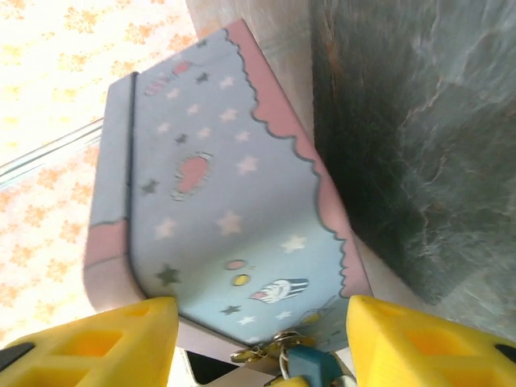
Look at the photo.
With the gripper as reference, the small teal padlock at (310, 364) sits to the right.
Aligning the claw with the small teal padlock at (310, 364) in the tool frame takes 1.9cm right and 4.2cm down.
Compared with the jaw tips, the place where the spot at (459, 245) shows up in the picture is higher.
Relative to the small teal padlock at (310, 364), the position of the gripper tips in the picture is higher.
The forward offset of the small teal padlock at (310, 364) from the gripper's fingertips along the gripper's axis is 1.2cm.
